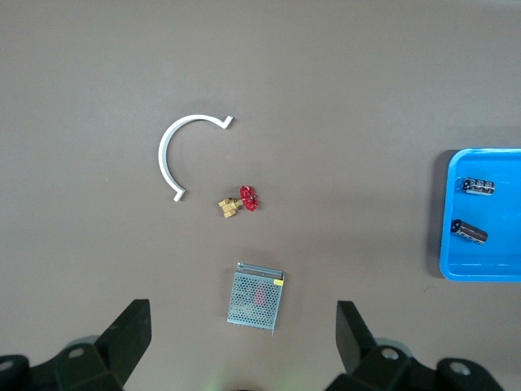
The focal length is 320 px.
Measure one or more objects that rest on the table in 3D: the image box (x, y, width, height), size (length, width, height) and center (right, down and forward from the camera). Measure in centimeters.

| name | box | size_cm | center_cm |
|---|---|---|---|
| brass valve | [218, 185, 40, 32] | [7.3, 4.9, 4.3] | [-4.4, 1.2, 62.4] |
| white curved plastic part | [158, 115, 76, 87] | [19.4, 9.6, 2.2] | [-14.7, -9.4, 62.4] |
| metal power supply | [227, 263, 57, 72] | [12.4, 10.0, 3.7] | [-1.0, 20.9, 65.4] |

